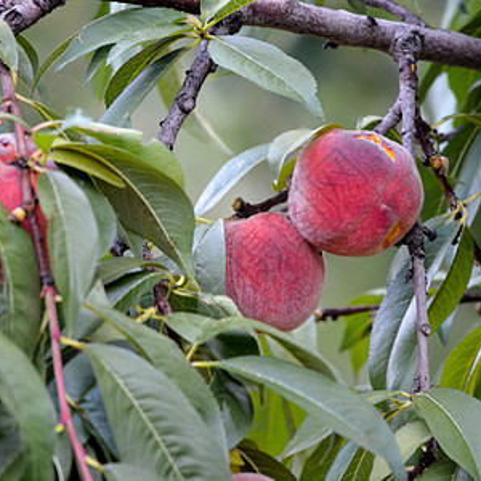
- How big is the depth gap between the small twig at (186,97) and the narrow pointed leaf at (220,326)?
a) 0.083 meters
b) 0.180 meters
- b
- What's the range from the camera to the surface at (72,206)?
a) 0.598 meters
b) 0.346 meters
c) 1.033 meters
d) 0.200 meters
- a
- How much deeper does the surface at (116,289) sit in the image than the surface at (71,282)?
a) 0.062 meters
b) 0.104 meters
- b
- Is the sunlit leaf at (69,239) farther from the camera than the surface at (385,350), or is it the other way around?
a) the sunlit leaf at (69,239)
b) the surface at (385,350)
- b
